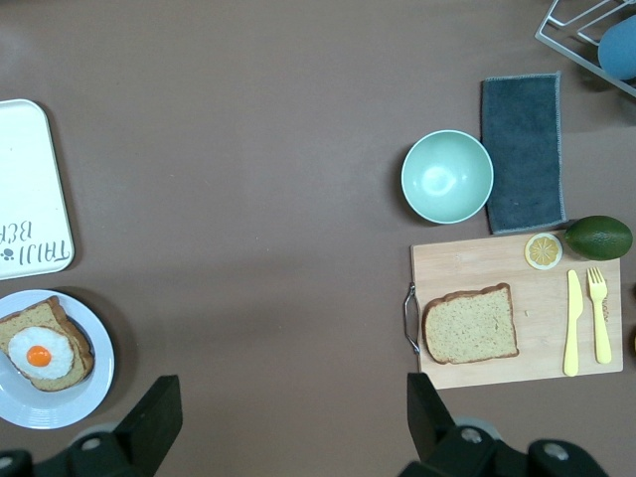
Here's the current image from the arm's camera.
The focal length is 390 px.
Operator: Any idea how wide the lemon slice is? (in centimeters)
Robot: approximately 5.8 centimeters
Operator: The lemon slice seen at [544, 250] to the cutting board seen at [449, 267], how far? (in centimeters)
Robot: approximately 15.0 centimeters
Operator: What's the distance from my viewpoint to the cutting board seen at [449, 267]? (in centimeters)
Robot: approximately 59.9 centimeters
